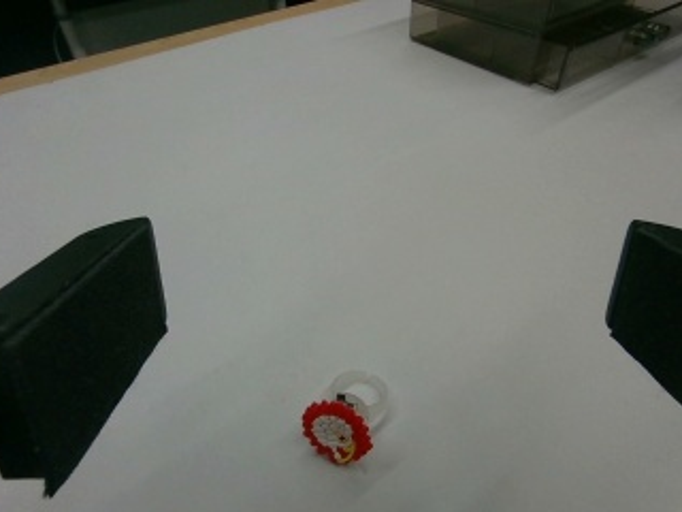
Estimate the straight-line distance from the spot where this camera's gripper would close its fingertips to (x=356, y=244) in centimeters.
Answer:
12.1

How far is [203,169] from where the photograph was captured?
0.286 metres

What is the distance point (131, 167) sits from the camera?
29.2 cm

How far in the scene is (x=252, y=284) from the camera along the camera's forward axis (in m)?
0.215

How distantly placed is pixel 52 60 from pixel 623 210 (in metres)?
1.696

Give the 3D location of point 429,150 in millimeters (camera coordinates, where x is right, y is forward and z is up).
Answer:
(56, 293, 67)

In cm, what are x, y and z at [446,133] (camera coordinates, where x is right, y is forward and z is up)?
(7.1, 30.7, 8.2)

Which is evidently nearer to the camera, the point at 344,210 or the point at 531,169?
the point at 344,210

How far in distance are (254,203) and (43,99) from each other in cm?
23.5

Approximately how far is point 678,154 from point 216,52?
37.8 centimetres

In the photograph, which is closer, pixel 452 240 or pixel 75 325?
pixel 75 325

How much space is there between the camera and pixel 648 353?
0.267 feet

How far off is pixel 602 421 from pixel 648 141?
21.6 cm

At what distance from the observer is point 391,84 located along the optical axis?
36.6 cm

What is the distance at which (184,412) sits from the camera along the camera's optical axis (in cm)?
17.0

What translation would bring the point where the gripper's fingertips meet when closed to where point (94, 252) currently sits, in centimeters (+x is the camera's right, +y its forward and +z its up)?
(-5.2, -3.7, 0.3)

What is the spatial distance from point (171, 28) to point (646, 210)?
1.617 m

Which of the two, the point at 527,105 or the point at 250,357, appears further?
the point at 527,105

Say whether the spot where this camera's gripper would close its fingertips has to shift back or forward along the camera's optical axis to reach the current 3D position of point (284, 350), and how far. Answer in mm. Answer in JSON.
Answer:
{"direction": "forward", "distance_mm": 76}

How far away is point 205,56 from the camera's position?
16.55 inches

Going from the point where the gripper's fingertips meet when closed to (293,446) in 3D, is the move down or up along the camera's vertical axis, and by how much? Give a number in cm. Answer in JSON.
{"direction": "down", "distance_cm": 6.3}

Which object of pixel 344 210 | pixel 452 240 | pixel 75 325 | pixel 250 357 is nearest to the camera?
pixel 75 325

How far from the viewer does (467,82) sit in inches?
14.32

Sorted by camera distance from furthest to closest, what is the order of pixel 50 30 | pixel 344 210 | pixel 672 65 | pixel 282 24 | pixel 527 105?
pixel 50 30 > pixel 282 24 > pixel 672 65 > pixel 527 105 > pixel 344 210

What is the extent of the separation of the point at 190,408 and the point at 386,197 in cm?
14.9

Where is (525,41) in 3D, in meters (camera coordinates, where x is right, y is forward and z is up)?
(0.137, 0.339, 0.159)

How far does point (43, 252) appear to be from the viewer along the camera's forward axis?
0.236 meters
